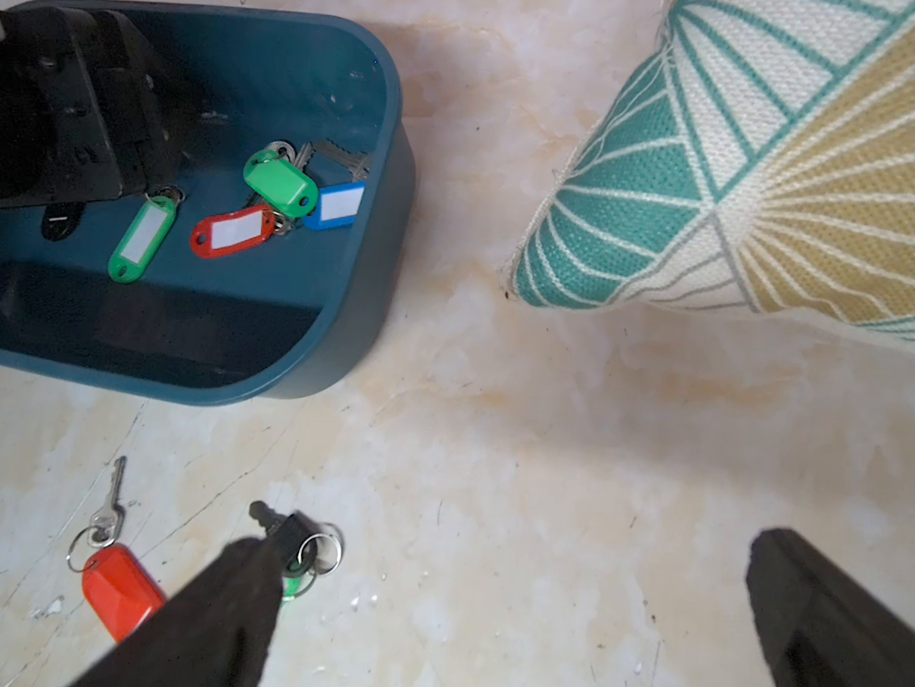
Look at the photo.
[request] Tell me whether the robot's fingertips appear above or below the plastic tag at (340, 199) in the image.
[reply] below
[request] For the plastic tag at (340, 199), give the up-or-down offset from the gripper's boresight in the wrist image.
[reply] up by 0.6 centimetres
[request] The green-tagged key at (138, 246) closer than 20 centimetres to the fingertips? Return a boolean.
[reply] false
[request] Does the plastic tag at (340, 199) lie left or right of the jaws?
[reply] left
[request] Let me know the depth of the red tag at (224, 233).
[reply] 27.1 centimetres
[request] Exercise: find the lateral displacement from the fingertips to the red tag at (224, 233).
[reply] left by 15.3 centimetres
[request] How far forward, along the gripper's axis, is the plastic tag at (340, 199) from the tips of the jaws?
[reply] 19.6 centimetres
